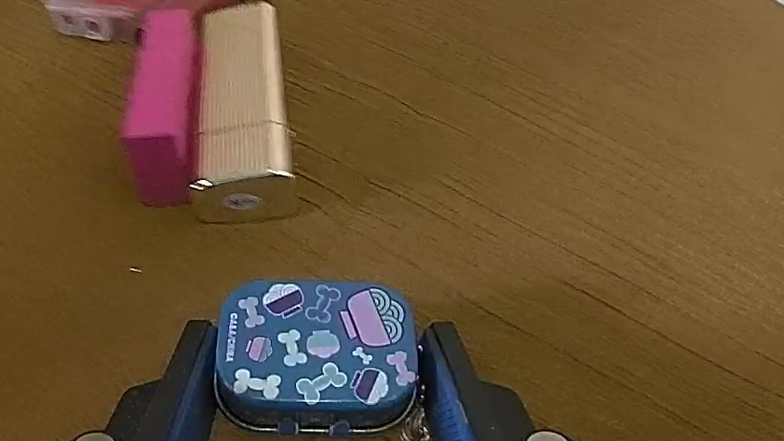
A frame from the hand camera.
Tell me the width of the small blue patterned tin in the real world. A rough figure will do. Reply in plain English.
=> The real-world width of the small blue patterned tin is close to 37 mm.
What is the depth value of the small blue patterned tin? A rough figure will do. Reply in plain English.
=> The range from the camera to the small blue patterned tin is 100 mm.
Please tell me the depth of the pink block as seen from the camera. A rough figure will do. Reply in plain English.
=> Measured from the camera, the pink block is 155 mm away.
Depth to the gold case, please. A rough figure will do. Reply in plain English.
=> The distance between the lens and the gold case is 165 mm.
